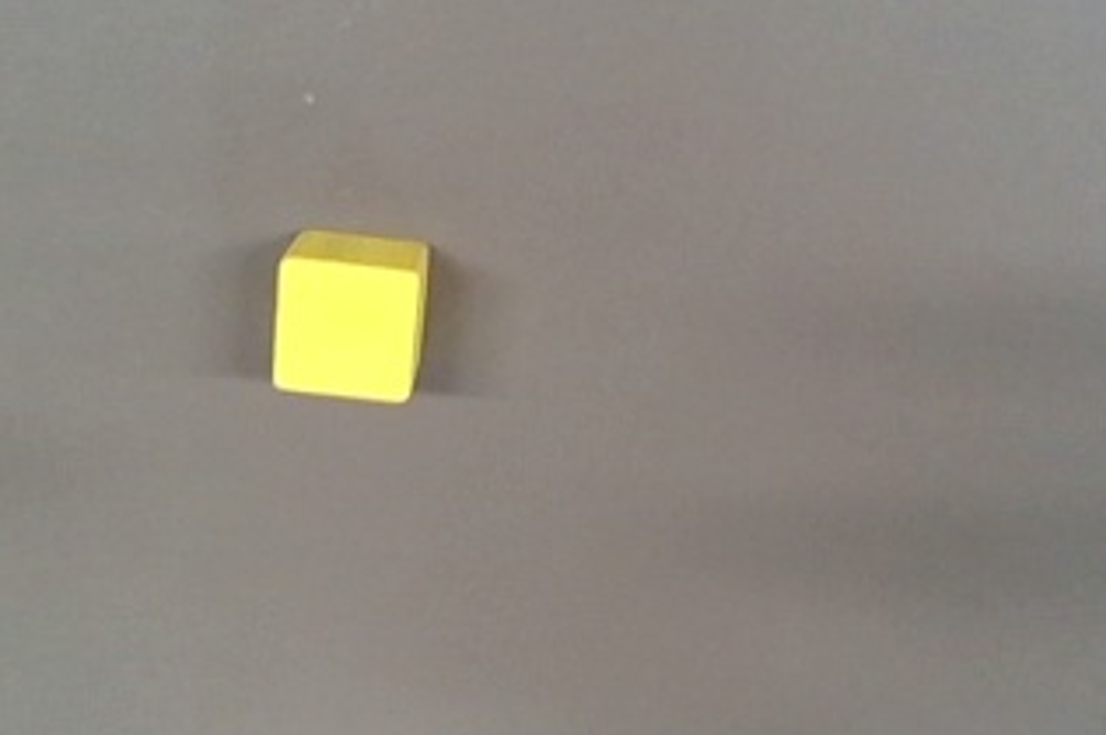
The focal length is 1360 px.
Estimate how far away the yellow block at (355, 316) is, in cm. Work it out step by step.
True size ≈ 5.1 cm
Endpoints: (278, 308), (421, 324)
Apparent size = √((421 − 278)² + (324 − 308)²) = 144 px
Depth = focal length × true size / apparent size = 1360 × 5.1 / 144 = 48.2 cm
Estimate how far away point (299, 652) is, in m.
0.584
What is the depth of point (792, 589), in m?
0.576
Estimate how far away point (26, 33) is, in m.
0.495
